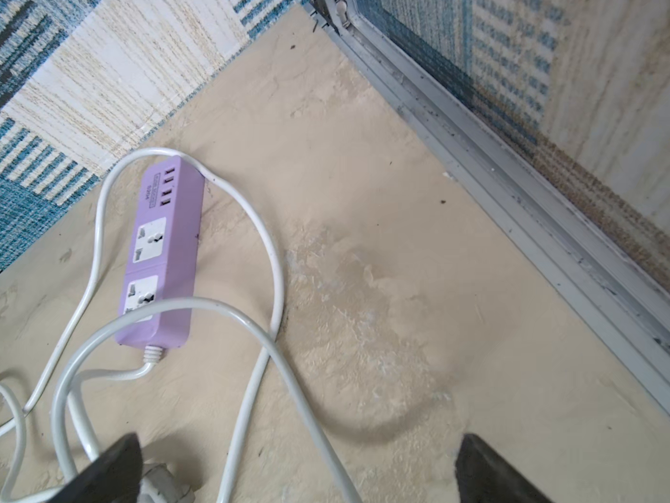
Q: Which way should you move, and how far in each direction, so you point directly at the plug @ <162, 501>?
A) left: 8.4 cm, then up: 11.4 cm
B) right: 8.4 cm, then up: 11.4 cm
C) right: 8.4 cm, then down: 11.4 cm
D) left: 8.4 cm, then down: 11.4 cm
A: D) left: 8.4 cm, then down: 11.4 cm
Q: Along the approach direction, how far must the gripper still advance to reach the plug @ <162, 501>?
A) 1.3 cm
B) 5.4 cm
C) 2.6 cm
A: B) 5.4 cm
